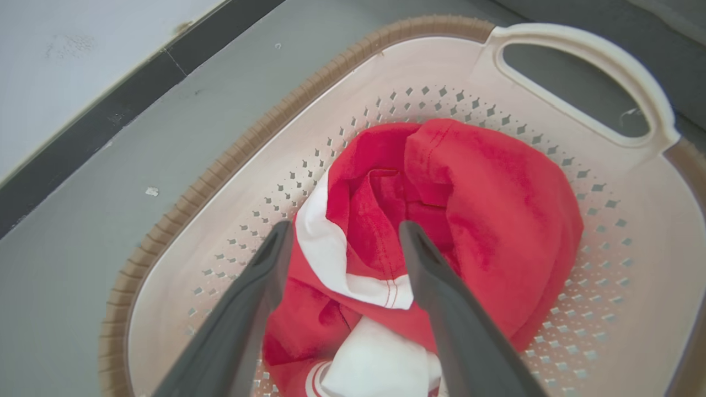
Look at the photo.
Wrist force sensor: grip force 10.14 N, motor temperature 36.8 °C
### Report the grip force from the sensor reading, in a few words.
10.14 N

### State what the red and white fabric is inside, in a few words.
Inside a plastic basket

### Could you estimate how much farther the dark baseboard at x=111, y=119 is from the camera than the white handle at x=579, y=49? Round it. Write numbers in words.
Twenty-two centimetres

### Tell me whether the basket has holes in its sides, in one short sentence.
Yes, the basket's sides have many small holes.

### Work out how far the white handle at x=579, y=49 is from the spot at pixel x=212, y=51. Round it. Write numbers in words.
Forty-four centimetres

### Would you say the spot at pixel x=360, y=86 or the spot at pixel x=87, y=243 is farther from the camera?
The spot at pixel x=87, y=243

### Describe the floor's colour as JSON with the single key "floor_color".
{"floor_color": "grey"}

